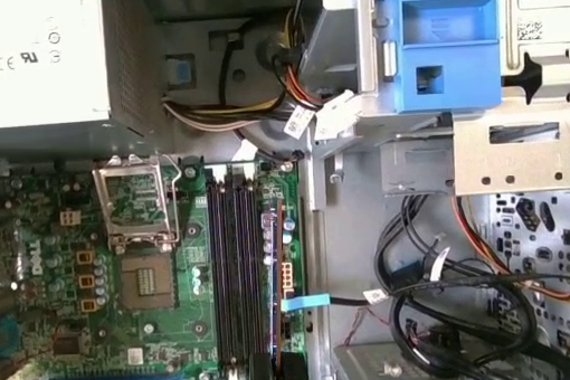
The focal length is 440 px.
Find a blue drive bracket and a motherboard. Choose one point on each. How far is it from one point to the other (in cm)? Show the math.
Blue drive bracket: at (438, 5), depth: about 17.2 cm
Motherboard: at (121, 323), depth: about 33.9 cm
Gap across the image: about 23.3 cm
Depth gap = 33.9 - 17.2 = 16.7 cm
Straight-line distance = sqrt(gap across the image^2 + depth gap^2) = sqrt(23.3^2 + 16.7^2) = 28.7 cm
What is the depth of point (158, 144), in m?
0.28
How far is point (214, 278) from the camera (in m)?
0.33
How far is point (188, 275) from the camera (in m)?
0.34
